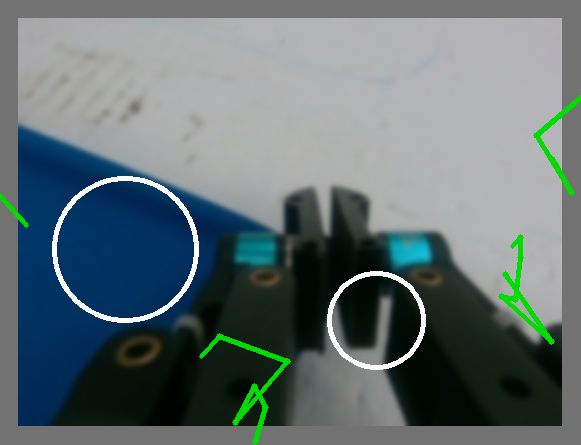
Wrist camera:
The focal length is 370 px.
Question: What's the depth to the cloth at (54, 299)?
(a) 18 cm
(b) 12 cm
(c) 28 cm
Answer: b

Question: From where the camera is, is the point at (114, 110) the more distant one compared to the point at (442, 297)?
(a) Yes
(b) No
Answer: a

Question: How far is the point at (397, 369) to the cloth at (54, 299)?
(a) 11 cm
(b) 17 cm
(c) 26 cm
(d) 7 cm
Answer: a

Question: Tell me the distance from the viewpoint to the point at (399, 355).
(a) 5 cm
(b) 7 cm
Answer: b

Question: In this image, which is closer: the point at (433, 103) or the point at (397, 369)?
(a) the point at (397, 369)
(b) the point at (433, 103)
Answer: a

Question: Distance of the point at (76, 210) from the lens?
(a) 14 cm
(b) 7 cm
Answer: a

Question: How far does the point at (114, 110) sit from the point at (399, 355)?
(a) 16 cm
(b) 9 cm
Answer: a

